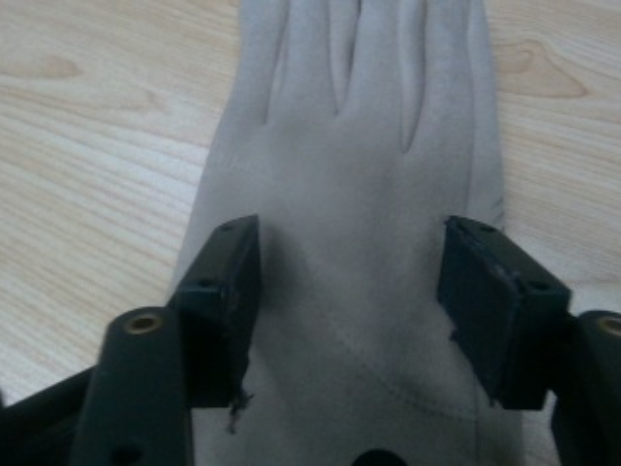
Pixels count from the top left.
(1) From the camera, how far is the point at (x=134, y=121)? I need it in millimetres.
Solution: It's about 139 mm away.
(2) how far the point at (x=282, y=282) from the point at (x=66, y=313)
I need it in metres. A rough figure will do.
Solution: Straight line: 0.06 m.
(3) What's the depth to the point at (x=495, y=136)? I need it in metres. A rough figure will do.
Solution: I'd estimate 0.12 m.
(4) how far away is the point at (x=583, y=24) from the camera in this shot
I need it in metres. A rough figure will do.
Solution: It's about 0.15 m away.
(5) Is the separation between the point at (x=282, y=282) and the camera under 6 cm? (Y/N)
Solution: N.
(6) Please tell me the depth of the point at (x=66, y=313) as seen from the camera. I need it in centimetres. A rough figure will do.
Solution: The point at (x=66, y=313) sits about 11 cm away.
